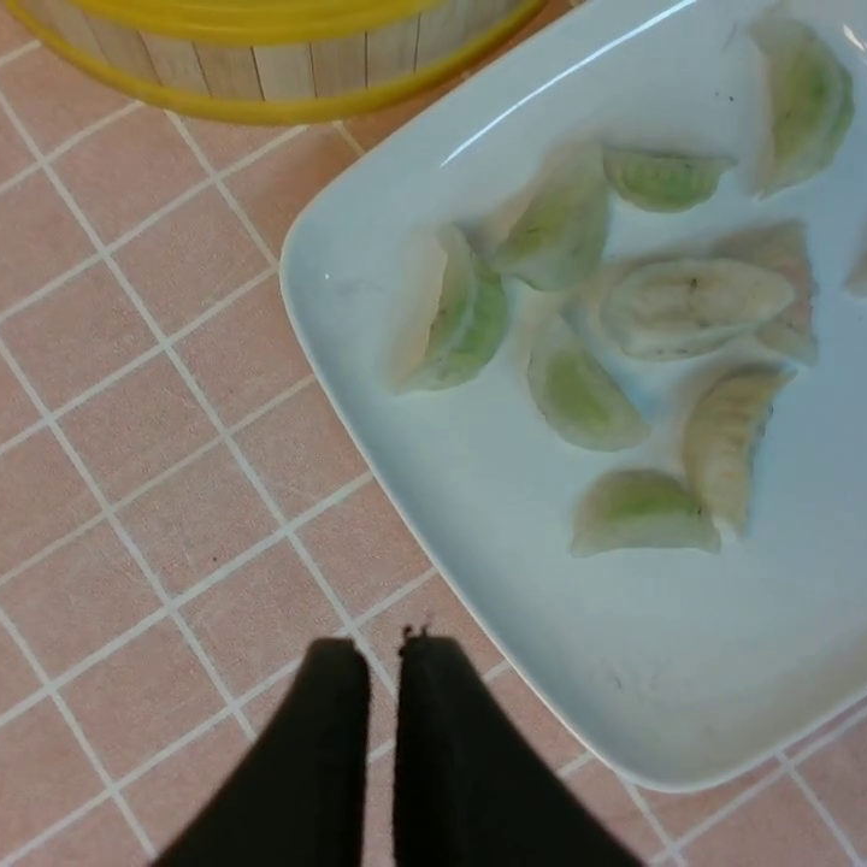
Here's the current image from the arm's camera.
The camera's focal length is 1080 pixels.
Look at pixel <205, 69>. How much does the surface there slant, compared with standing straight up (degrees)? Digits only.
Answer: 1
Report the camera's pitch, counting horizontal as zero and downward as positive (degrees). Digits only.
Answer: 81
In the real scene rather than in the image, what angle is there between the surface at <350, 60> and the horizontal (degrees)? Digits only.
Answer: 89
